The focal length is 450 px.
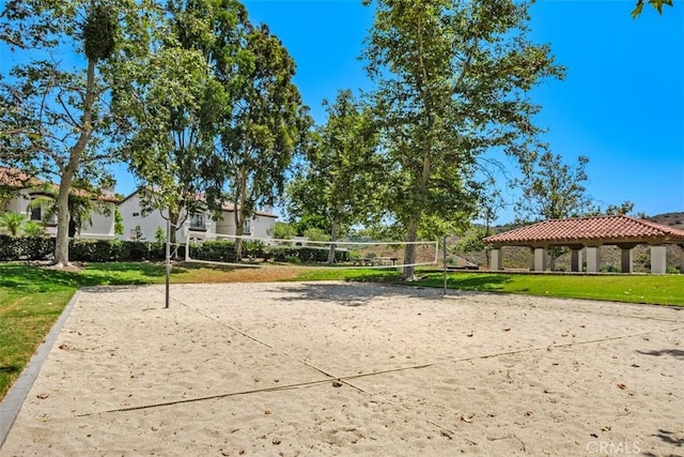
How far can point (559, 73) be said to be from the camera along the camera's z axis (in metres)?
16.6

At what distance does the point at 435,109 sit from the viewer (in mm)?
17062

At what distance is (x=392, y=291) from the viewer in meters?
15.3

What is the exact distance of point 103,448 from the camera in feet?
9.71

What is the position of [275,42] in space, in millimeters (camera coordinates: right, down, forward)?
(-4044, -11260, 27531)

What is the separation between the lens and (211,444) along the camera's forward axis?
120 inches

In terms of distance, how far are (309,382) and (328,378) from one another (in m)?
0.24

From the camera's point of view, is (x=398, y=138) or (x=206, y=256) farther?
(x=206, y=256)

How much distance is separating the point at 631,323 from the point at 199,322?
779 centimetres

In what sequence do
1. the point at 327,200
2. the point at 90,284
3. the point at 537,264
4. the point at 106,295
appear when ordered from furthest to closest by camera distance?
1. the point at 327,200
2. the point at 537,264
3. the point at 90,284
4. the point at 106,295

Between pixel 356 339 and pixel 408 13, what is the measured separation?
42.9 ft

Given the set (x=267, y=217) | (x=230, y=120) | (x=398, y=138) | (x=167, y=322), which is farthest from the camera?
(x=267, y=217)

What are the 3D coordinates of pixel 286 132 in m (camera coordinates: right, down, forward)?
(-3.29, -5.76, 27.22)

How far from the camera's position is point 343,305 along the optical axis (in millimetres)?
11195

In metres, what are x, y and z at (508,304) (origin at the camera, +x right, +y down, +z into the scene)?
(4.16, 1.90, 11.38)

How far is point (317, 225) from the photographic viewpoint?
5397 cm

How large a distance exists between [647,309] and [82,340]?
11.0 meters

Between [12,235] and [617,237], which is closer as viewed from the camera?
[617,237]

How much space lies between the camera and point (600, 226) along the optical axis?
2028 centimetres

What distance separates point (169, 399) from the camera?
392 centimetres

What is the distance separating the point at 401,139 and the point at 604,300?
9.68 m

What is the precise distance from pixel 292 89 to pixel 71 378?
26.0m
